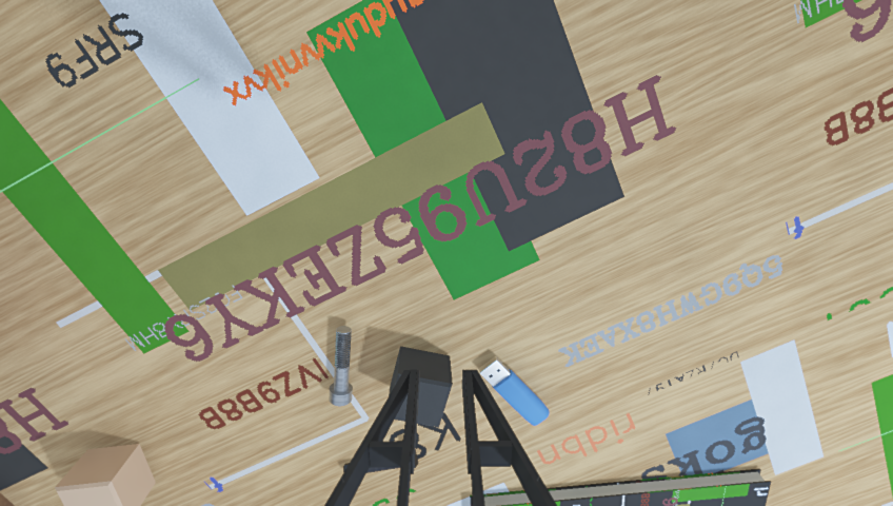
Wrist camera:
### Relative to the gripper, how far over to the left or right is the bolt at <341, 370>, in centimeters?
5.2cm left.

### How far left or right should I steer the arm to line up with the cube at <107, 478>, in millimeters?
Close to 173mm left.

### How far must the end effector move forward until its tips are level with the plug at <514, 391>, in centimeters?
Roughly 10.4cm.

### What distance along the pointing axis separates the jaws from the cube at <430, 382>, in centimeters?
8.5cm.

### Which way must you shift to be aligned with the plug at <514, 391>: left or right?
Right, judging by the image.

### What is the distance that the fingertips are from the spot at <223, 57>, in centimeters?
The spot at <223, 57> is 16.4cm away.

